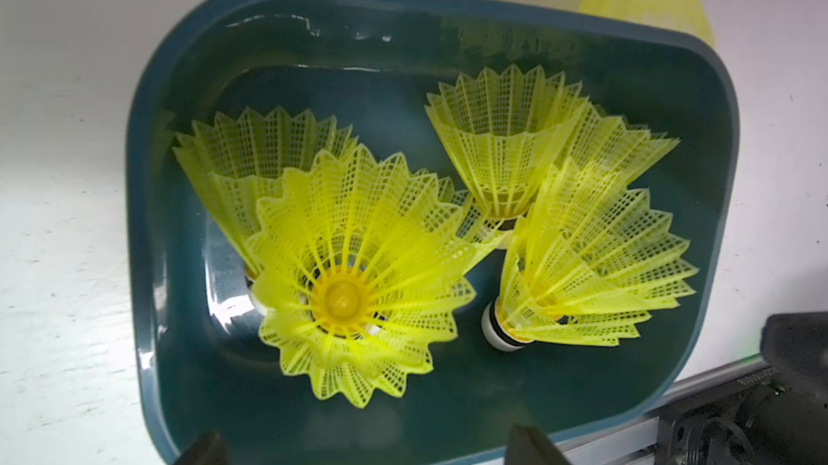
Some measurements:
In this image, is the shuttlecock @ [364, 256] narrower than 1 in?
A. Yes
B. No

B. No

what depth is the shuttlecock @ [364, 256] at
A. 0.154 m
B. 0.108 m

A. 0.154 m

